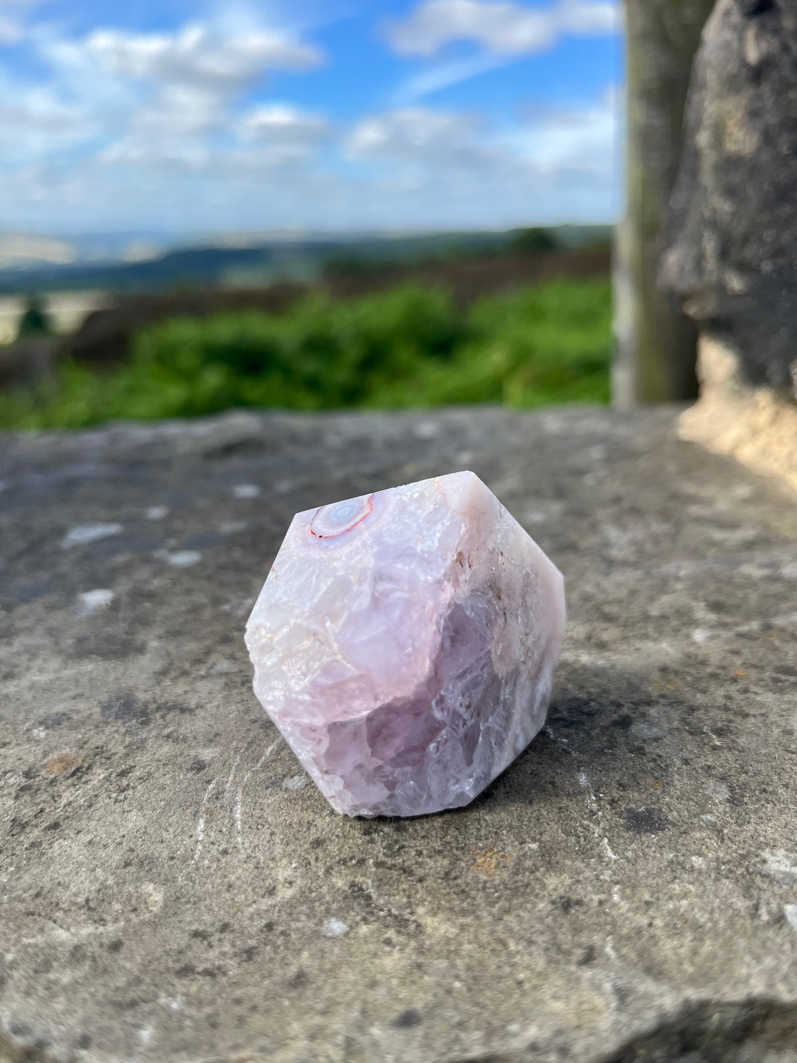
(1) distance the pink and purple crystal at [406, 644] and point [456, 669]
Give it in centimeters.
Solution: 1.0 centimeters
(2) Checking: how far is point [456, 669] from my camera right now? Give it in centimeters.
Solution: Approximately 21.1 centimeters.
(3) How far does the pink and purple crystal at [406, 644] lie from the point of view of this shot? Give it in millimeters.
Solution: That's 205 millimeters.
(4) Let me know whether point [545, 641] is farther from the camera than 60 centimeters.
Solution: No
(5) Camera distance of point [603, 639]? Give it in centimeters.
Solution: 27.0 centimeters or so.
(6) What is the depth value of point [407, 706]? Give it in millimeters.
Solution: Its depth is about 207 millimeters.
